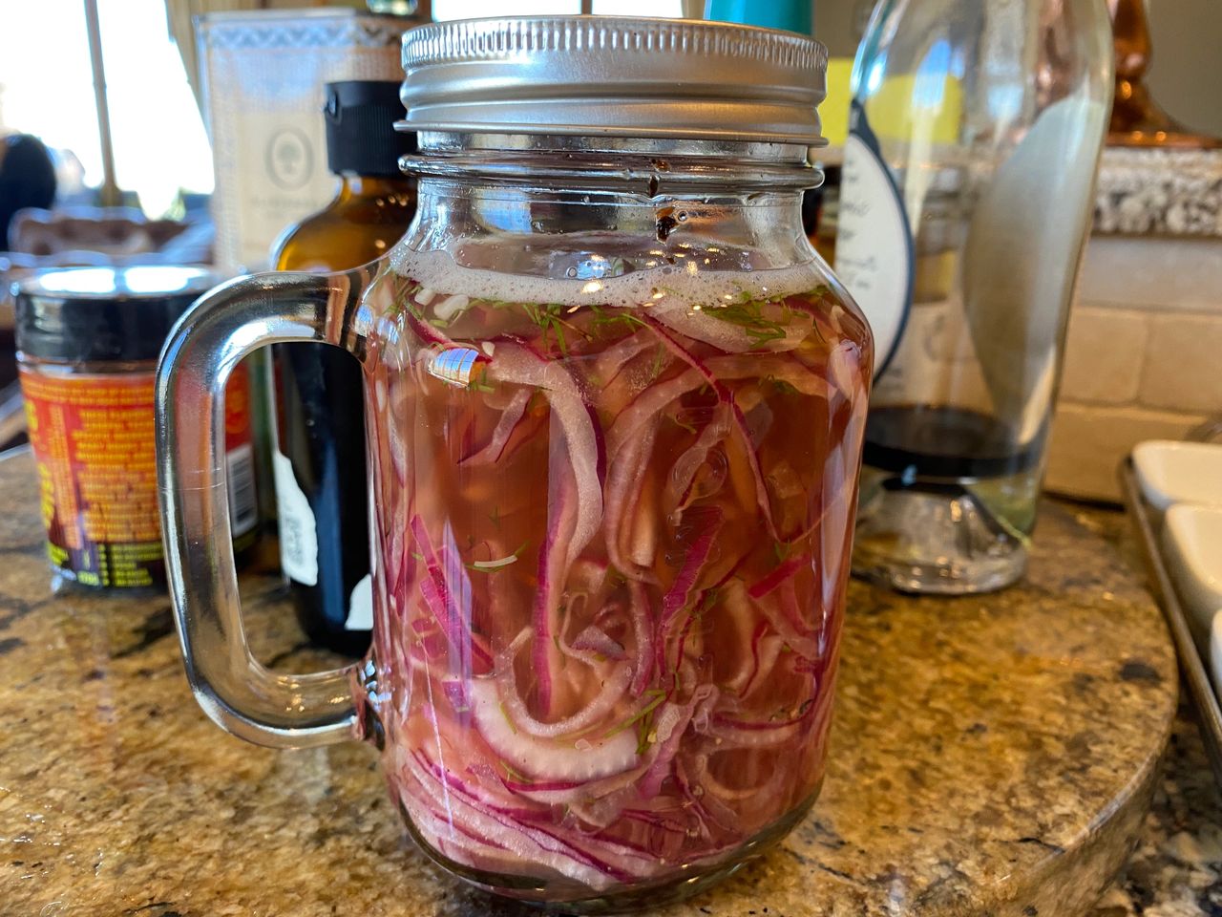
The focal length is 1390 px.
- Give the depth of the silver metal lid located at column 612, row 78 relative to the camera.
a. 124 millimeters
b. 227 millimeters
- b. 227 millimeters
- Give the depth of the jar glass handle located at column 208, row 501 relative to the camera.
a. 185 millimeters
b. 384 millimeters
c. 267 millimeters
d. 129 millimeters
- c. 267 millimeters
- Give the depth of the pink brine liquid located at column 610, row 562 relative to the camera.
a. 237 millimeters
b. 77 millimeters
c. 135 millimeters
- a. 237 millimeters
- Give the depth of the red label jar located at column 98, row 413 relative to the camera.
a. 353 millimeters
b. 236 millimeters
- a. 353 millimeters
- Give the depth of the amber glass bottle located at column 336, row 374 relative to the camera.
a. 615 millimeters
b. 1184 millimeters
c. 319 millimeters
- c. 319 millimeters
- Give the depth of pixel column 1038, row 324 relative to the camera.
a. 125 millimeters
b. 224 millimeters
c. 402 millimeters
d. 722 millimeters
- c. 402 millimeters
